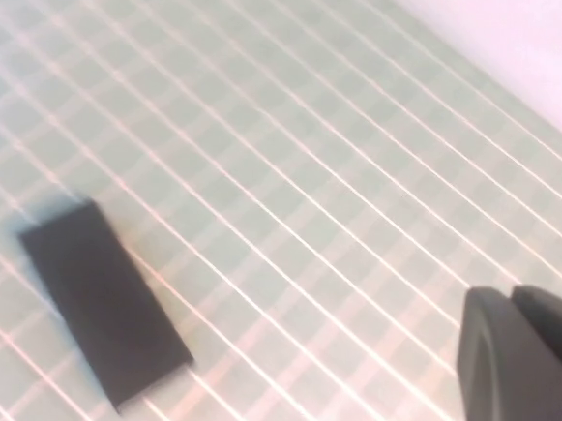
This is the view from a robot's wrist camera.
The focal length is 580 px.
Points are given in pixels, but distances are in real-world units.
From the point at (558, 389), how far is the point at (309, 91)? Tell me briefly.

Around 0.583m, point to point.

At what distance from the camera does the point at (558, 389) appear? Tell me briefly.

0.077m or so.

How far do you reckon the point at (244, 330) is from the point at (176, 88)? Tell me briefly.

Close to 0.267m.

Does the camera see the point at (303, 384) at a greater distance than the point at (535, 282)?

No.

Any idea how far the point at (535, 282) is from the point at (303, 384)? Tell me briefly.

Close to 0.259m.

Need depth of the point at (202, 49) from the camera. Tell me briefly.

Close to 0.642m.

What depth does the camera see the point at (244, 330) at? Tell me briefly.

About 0.509m.

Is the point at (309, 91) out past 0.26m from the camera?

Yes.

